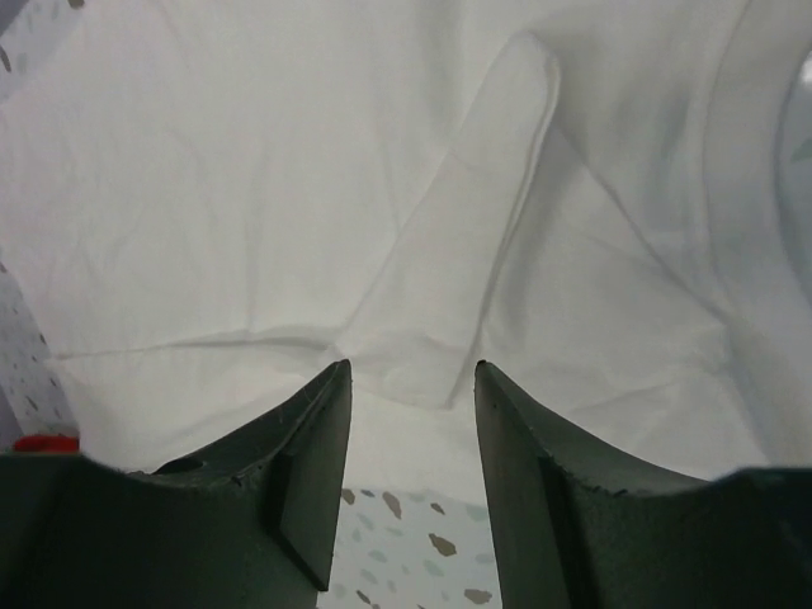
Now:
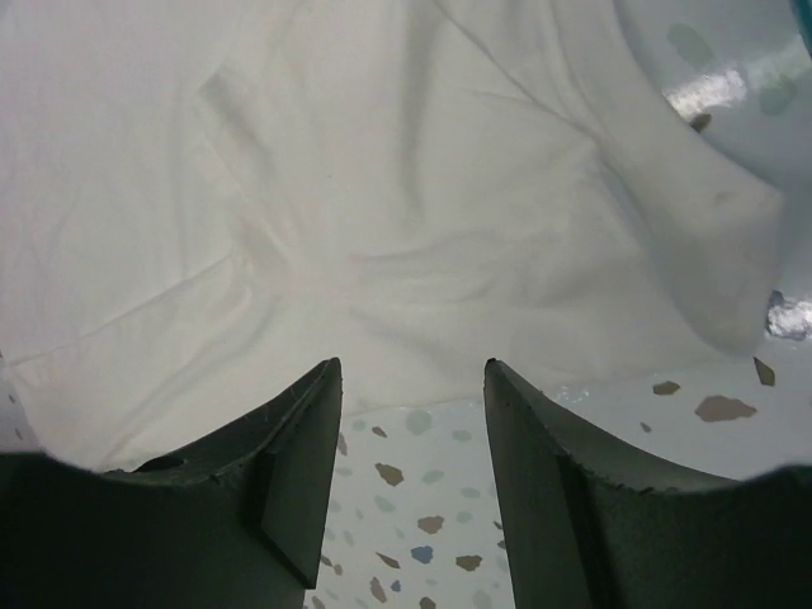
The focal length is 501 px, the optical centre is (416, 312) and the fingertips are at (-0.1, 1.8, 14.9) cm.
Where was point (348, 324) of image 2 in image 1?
[418, 415]
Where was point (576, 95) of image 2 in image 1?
[715, 278]
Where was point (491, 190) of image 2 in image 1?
[602, 339]
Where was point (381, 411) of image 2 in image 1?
[443, 494]
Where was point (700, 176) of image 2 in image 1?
out of view
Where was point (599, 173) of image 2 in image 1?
[727, 363]
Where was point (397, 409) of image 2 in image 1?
[461, 499]
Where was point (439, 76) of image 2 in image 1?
[564, 219]
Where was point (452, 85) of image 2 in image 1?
[577, 231]
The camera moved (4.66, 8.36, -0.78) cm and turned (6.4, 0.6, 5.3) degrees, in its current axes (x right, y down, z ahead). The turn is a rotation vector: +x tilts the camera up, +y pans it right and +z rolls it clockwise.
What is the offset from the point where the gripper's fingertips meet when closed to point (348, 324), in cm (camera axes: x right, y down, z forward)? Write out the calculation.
Match in image 1: (418, 415)
Lens distortion: small
With the camera's turn undone = (418, 415) rotated by (-6.4, -0.6, -5.3) degrees = (425, 474)
Shift in y = 474 - 324 = 150 px
Pixels from centre = 474 - 312 = 162 px
Depth = (focal length * move down - pixels from centre * move ahead) / shift = (501 * 8.36 - 162 * (-0.78)) / 150 = (4188.36 - (-126.36)) / 150 = 4314.72 / 150 = 28.8 cm
Right of the camera = (x - centre x) * depth / focal length = (348 - 416) * 28.8 / 501 = -3.9 cm
Down from the camera = (y - centre y) * depth / focal length = (324 - 312) * 28.8 / 501 = 0.7 cm
Offset = (right, down, depth) - fingertips = (-3.9, 0.7, 28.8) - (-0.1, 1.8, 14.9) = (-3.8, -1.1, 13.9) cm
If I closed now, would that point be between the fingertips? no
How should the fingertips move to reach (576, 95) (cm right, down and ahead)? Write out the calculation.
Match in image 1: (715, 278)
Lens distortion: small
With the camera's turn undone = (715, 278) rotated by (-6.4, -0.6, -5.3) degrees = (705, 307)
Shift in y = 307 - 95 = 212 px
Pixels from centre = 307 - 312 = -5 px
Depth = (focal length * move down - pixels from centre * move ahead) / shift = (501 * 8.36 - (-5) * (-0.78)) / 212 = (4188.36 - 3.9) / 212 = 4184.46 / 212 = 19.7 cm
Right of the camera = (x - centre x) * depth / focal length = (576 - 416) * 19.7 / 501 = 6.3 cm
Down from the camera = (y - centre y) * depth / focal length = (95 - 312) * 19.7 / 501 = -8.5 cm
Offset = (right, down, depth) - fingertips = (6.3, -8.5, 19.7) - (-0.1, 1.8, 14.9) = (6.4, -10.3, 4.8) cm
If I closed now, would that point be between the fingertips? no
